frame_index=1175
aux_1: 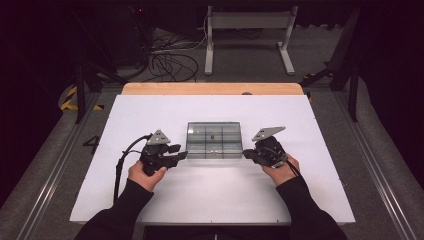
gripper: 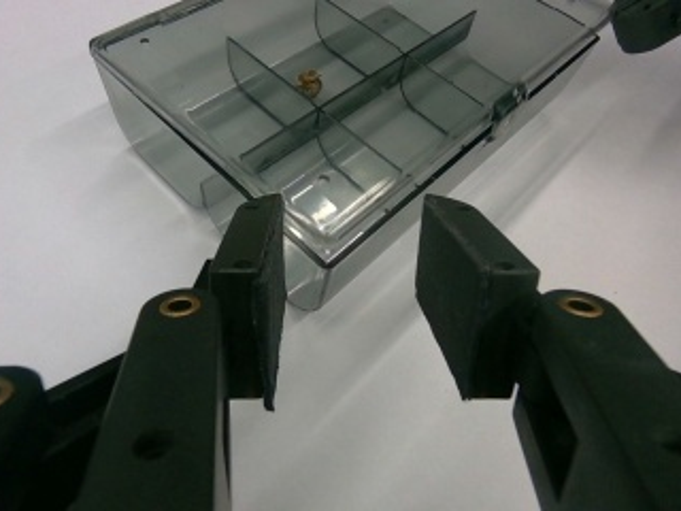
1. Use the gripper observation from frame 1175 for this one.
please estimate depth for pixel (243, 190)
About 14.2 centimeters.
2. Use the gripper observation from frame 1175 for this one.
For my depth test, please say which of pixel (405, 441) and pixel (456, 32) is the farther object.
Pixel (456, 32).
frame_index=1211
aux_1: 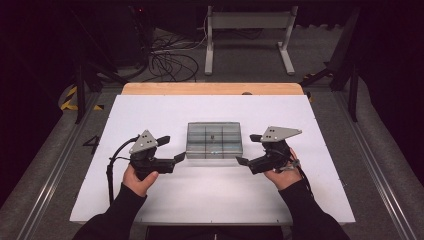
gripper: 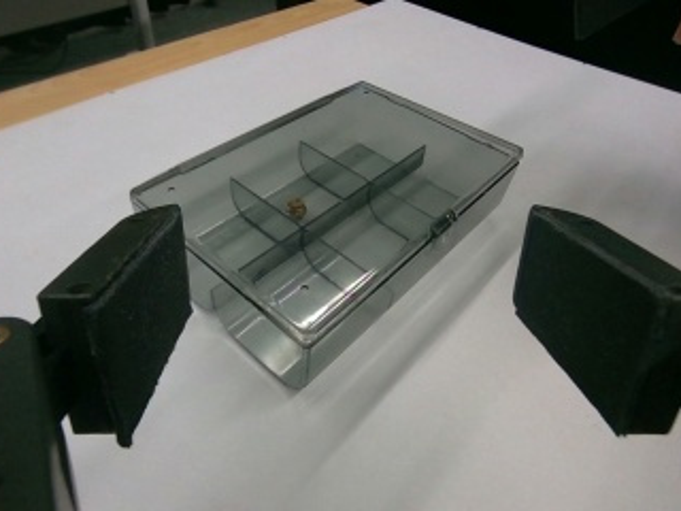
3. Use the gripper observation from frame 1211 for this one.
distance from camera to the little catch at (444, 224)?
About 22.5 centimeters.
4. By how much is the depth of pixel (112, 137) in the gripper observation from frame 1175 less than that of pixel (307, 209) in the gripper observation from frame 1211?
9.1 centimeters.
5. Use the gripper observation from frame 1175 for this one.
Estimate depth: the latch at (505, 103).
About 17.5 centimeters.
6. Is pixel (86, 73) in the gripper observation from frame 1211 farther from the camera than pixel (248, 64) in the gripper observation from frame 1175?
Yes.
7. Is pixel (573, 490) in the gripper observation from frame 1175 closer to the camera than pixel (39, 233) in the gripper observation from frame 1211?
Yes.
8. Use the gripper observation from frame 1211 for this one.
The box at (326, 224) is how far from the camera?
About 26.5 centimeters.
